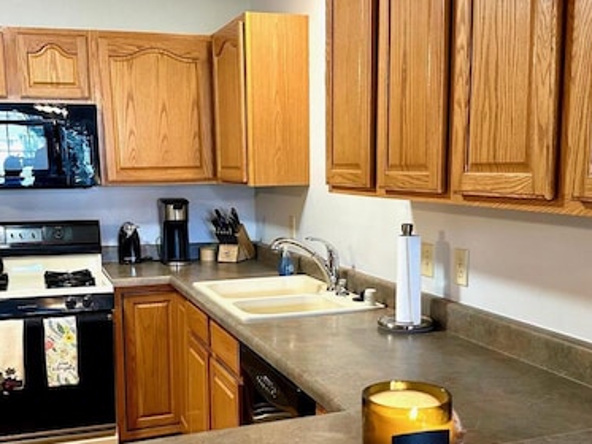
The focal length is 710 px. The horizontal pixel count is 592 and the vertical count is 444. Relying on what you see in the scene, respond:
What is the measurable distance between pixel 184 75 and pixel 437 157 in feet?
7.31

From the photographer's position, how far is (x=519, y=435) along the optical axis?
4.42 ft

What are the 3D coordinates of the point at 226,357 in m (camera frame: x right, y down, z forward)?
(-0.25, 0.48, 2.50)

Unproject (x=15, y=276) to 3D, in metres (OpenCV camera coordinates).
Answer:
(-1.41, 0.27, 3.53)

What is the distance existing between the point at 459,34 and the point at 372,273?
4.23 feet

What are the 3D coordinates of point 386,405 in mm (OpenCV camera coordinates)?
(94, 190, 730)

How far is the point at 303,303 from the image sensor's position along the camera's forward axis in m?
2.88

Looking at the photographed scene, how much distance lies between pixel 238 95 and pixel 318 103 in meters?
0.37

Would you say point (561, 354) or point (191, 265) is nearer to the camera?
point (561, 354)

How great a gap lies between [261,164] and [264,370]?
4.52 ft

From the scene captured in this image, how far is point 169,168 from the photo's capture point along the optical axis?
3667mm

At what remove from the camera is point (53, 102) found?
3434mm

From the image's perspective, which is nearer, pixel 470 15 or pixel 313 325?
pixel 470 15

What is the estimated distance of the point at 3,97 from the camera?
11.1 feet

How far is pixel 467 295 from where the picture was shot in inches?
85.8

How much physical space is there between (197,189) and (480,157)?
8.90 ft

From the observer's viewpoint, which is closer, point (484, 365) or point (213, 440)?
point (213, 440)

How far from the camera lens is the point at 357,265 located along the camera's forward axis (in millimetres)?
2872

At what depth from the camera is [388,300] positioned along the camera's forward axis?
2.56 meters

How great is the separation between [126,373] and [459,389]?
2.05 meters

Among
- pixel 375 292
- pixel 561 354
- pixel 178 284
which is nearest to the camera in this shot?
pixel 561 354

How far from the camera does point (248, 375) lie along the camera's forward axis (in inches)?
87.0

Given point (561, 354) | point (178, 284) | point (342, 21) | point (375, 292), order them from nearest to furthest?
1. point (561, 354)
2. point (342, 21)
3. point (375, 292)
4. point (178, 284)
